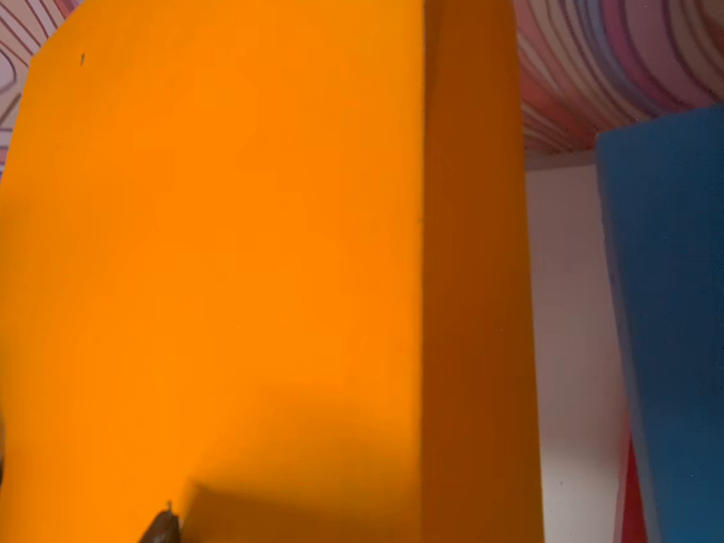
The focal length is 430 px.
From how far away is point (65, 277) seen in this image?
0.142m

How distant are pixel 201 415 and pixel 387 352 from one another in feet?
0.153

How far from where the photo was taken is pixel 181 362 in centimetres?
9.9

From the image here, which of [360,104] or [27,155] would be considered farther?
[27,155]

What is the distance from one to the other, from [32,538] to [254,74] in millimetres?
146

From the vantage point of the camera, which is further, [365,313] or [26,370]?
[26,370]

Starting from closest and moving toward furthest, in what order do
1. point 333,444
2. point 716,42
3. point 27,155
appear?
point 333,444
point 27,155
point 716,42

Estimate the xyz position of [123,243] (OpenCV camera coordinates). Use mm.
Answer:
(-76, -8, 126)

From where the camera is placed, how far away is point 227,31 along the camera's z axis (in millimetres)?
120

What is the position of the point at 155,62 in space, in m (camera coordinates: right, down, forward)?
(-0.071, -0.067, 0.140)

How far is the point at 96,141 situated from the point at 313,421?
0.141m

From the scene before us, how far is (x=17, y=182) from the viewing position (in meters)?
0.191

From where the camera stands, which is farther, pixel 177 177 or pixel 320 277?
pixel 177 177

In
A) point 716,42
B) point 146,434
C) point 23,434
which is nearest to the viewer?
point 146,434

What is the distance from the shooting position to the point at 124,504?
0.098 metres

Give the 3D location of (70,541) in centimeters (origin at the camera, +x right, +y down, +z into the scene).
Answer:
(-8.2, 7.1, 10.6)

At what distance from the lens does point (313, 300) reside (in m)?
0.083

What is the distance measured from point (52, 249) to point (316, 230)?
0.433 feet

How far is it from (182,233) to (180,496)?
2.40 inches

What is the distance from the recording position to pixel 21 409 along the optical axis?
0.454 ft

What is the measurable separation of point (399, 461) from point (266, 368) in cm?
3.1

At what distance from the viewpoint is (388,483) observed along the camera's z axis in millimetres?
71

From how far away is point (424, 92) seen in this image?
8.4 centimetres
